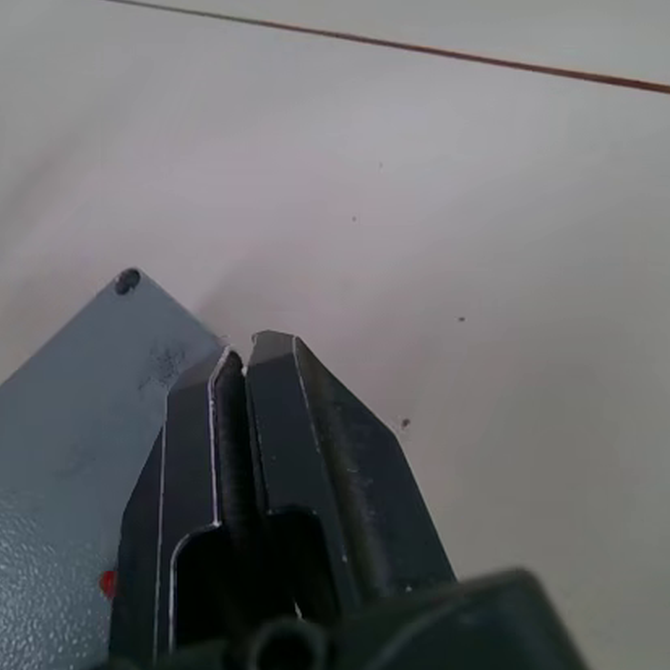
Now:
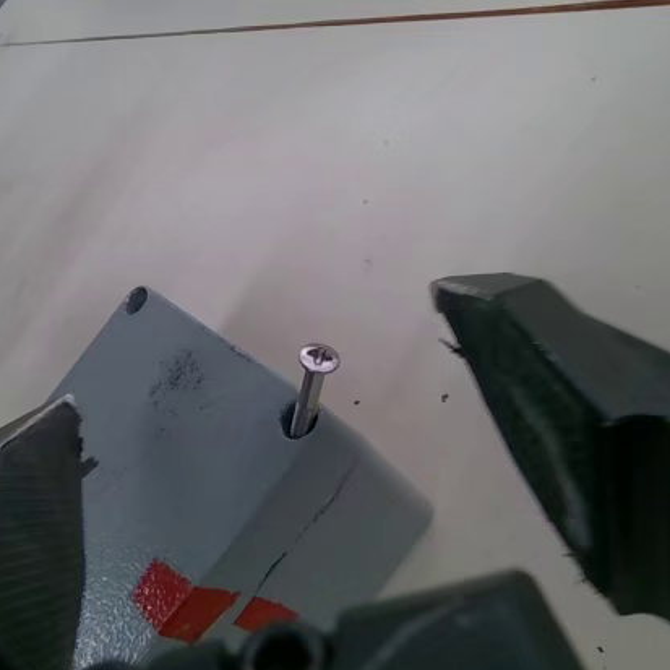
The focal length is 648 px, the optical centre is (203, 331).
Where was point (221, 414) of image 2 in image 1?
moved
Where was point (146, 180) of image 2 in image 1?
[129, 157]
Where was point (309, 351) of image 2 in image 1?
moved
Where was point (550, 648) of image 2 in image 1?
on the gripper
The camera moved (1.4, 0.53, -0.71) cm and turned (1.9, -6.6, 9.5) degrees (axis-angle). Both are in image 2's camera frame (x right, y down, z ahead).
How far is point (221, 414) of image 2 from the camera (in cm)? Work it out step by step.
In image 1: it moved, so can't triangulate
Estimated depth ≈ 12.9 cm
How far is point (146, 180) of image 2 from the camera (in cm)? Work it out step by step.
In image 1: (129, 157)
Lens distortion: small
With the camera's turn undone = (129, 157) rotated by (-1.9, 6.6, -9.5) degrees = (179, 189)
Parallax in x = 179 - 146 = 33 px
Pixels from centre = 179 - 203 = -24 px
Depth = (focal length · move right - pixels from centre · move ahead) / parallax = (648 · 1.4 - (-24) · (-0.71)) / 33 = (907.2 - 17.04) / 33 = 890.16 / 33 = 27.0 cm
